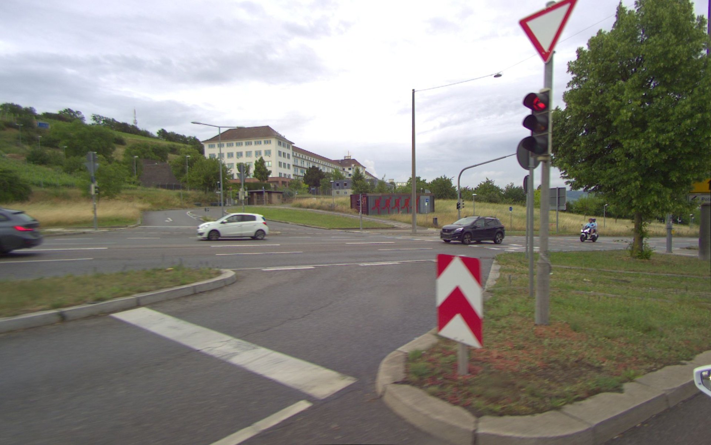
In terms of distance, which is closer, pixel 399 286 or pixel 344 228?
pixel 399 286

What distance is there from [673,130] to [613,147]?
1.63 m

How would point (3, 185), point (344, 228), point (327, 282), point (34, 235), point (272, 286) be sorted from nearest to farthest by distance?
point (272, 286), point (327, 282), point (34, 235), point (344, 228), point (3, 185)

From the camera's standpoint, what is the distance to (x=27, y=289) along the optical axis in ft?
19.4

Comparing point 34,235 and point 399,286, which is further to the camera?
point 34,235

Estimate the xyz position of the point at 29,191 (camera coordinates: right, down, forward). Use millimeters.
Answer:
(-42385, -4114, 46981)

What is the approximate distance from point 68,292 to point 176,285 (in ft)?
5.15

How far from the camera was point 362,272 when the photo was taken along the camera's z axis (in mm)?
9324

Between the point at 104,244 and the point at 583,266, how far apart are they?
56.0ft

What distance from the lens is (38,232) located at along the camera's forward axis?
1085 cm

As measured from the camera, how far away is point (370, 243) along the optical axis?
17037mm

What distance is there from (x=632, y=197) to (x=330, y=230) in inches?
770

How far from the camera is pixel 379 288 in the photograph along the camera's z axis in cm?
735

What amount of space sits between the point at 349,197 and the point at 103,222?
33300 millimetres

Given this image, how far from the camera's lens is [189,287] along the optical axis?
672 cm

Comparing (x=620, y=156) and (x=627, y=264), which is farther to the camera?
(x=620, y=156)

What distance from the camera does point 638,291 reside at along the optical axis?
751 cm

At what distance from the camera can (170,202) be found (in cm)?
5849

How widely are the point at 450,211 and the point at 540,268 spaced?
44534mm

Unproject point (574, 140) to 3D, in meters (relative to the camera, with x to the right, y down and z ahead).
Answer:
(8.82, -3.30, 14.84)

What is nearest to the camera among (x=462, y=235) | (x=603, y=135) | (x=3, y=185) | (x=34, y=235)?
(x=34, y=235)

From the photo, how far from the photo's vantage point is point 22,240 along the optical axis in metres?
10.7

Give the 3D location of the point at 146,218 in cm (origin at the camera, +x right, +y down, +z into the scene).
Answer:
(-1831, -53, 3157)
